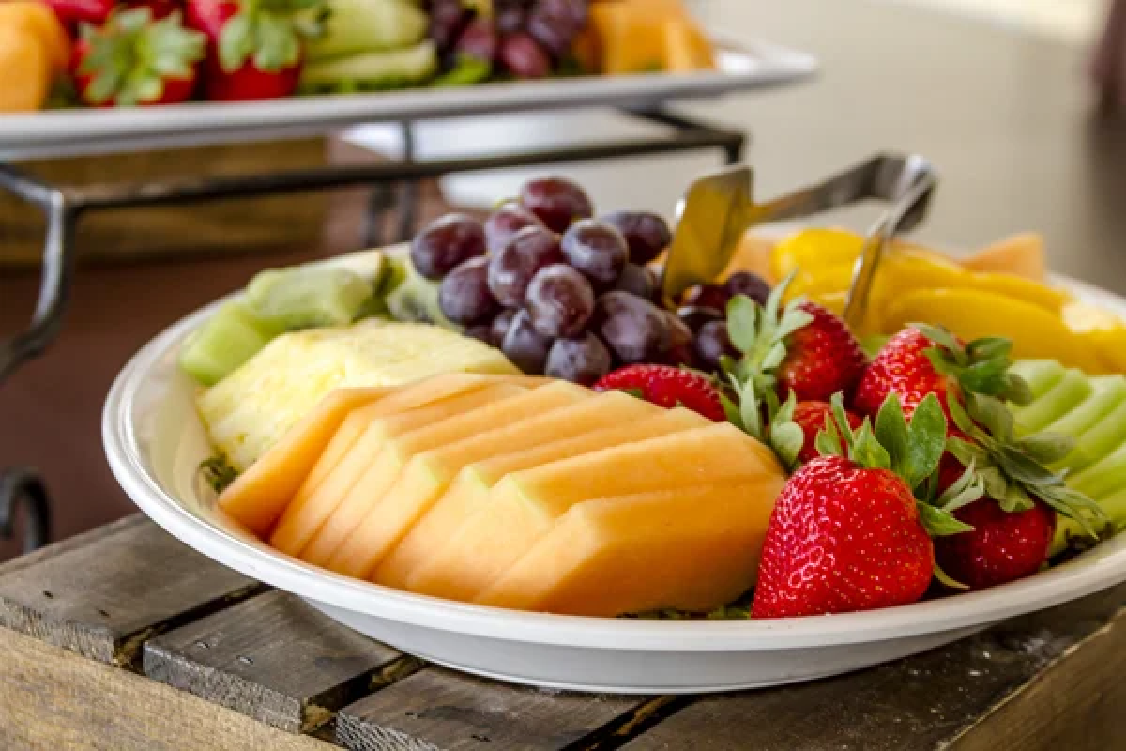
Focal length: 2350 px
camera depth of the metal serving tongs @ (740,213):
78 cm
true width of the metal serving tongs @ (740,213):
5 cm
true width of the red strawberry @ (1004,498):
4 cm
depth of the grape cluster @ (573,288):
69 cm
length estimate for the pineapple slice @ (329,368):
9 cm
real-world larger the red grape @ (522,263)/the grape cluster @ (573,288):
the grape cluster
